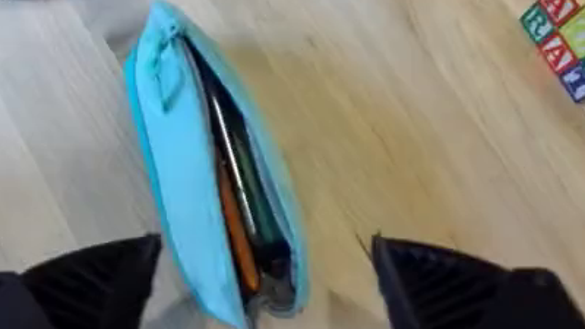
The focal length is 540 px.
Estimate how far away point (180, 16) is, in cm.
33.7
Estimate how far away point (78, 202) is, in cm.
39.7
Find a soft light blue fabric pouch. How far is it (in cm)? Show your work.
Location: (161, 78)
Opposite edges: (169, 5), (257, 310)
Size in pixels = √((257 - 169)² + (310 - 5)²) = 317 px
Actual size ≈ 20.6 cm
Distance from the camera = focal length · actual size / size in pixels = 540 · 20.6 / 317 = 35.1 cm
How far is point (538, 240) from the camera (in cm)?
42.5
